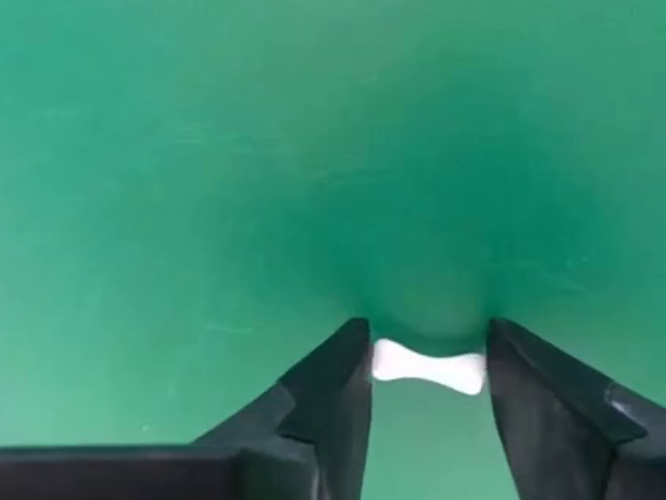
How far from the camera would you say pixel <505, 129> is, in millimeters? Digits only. 93
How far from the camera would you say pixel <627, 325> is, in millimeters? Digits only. 93
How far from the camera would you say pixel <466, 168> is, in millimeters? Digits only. 96
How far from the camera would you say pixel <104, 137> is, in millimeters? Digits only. 113
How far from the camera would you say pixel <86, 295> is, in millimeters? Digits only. 122
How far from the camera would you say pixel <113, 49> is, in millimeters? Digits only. 109
